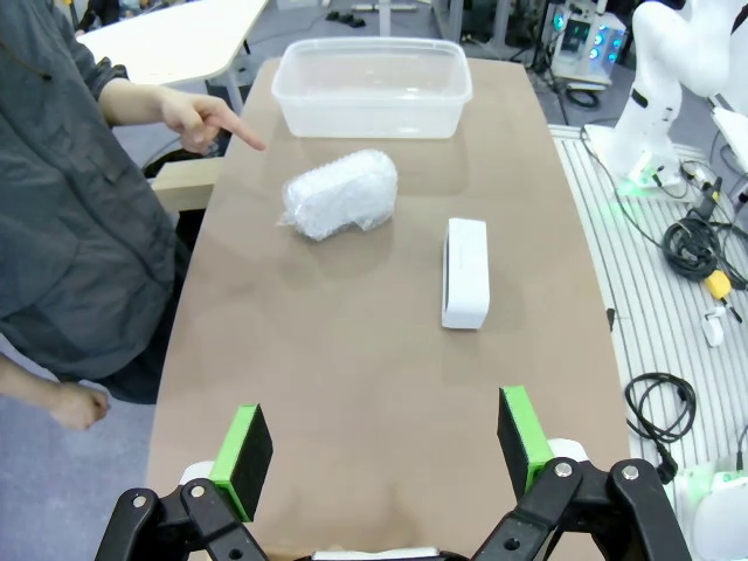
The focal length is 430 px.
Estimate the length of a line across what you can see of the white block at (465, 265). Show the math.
True span ≈ 13.7 cm
Edges: (465, 220), (465, 329)
Span in pixels = 329 - 220 = 109 px
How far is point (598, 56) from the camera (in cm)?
226.5
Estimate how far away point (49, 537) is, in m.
1.09
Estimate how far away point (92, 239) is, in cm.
48.8
